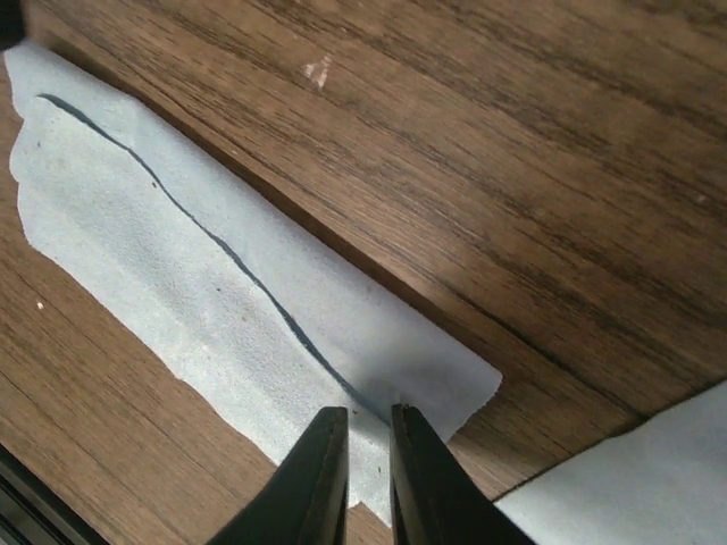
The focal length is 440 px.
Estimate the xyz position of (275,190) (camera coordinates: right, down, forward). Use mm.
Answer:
(-19, -18, 97)

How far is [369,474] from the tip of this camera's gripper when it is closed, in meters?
0.02

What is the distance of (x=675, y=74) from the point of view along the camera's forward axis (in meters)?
0.06

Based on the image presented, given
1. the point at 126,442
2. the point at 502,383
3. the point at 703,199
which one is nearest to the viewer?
the point at 703,199

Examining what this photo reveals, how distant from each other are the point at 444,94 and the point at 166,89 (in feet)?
0.21

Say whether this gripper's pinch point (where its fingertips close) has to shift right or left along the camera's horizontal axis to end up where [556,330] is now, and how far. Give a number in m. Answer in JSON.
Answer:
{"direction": "right", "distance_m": 0.035}

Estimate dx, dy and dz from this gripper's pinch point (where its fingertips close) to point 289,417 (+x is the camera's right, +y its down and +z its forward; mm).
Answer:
(-20, 2, 15)

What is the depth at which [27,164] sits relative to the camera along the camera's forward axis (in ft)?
0.38

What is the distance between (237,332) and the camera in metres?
0.11

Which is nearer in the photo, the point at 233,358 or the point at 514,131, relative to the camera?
the point at 514,131

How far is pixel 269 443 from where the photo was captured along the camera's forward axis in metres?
0.12

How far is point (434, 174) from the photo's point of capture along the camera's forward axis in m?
0.08

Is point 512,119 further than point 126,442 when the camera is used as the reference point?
No

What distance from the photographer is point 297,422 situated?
0.360 ft

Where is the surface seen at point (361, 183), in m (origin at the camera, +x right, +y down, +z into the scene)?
(0.000, -0.018, 0.089)

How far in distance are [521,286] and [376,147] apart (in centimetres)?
3.8

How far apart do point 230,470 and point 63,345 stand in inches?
2.87

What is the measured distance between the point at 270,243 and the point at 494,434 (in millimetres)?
64

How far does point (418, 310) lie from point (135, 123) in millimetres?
79

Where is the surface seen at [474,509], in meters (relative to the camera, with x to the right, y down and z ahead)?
(0.014, 0.030, 0.056)

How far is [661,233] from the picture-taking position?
7.1cm

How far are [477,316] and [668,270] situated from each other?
33 millimetres

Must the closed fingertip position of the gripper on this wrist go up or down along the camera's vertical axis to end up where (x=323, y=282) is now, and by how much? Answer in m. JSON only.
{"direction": "up", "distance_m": 0.032}

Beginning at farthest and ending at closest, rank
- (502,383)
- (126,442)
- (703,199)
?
(126,442) > (502,383) > (703,199)

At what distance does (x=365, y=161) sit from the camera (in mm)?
87

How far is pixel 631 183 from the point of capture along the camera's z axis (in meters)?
0.07
